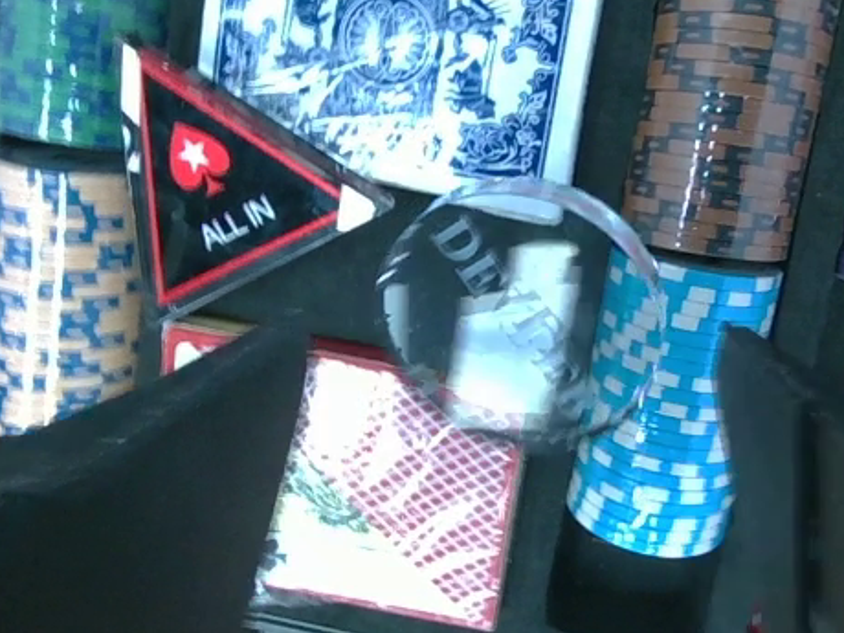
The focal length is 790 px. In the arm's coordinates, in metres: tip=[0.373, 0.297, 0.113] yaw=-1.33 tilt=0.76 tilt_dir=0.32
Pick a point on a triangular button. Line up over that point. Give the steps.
Triangular button: pixel (248, 197)
Going straight down, the gripper lands at: (528, 298)
Offset right in the picture ≈ -0.063 m
Offset up in the picture ≈ 0.025 m
Picture right, in the arm's axes = (cos(yaw), sin(yaw)) = (cos(-1.33), sin(-1.33)) = (0.238, -0.971)
Picture up, in the arm's axes = (-sin(yaw), cos(yaw)) = (0.971, 0.238)
Move = offset right · picture right + offset up · picture up = -0.063 · (0.238, -0.971) + 0.025 · (0.971, 0.238) = (0.009, 0.067) m
Target = tip + move = (0.373, 0.297) + (0.009, 0.067) = (0.382, 0.364) m
Distance to move = √(0.009² + 0.067²) = 0.068 m
Lined up before the move (within 0.02 m)? 0.068 ≥ 0.02, so no
